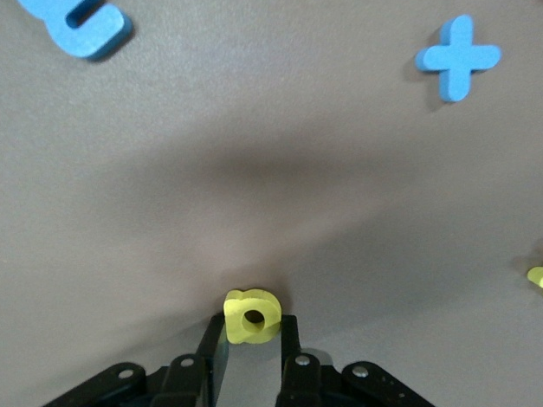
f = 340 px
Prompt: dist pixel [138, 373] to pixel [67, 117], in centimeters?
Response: Straight line: 9.6 centimeters.

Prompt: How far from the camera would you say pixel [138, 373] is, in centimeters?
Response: Close to 10.9 centimeters.

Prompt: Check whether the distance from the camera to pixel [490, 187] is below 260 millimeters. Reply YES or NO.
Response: YES

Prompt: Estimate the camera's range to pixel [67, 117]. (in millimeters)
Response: It's roughly 126 millimeters from the lens.

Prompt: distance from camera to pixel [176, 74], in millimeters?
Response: It's 125 millimeters away.

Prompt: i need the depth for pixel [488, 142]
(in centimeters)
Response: Pixel [488, 142] sits about 14.1 centimeters away.

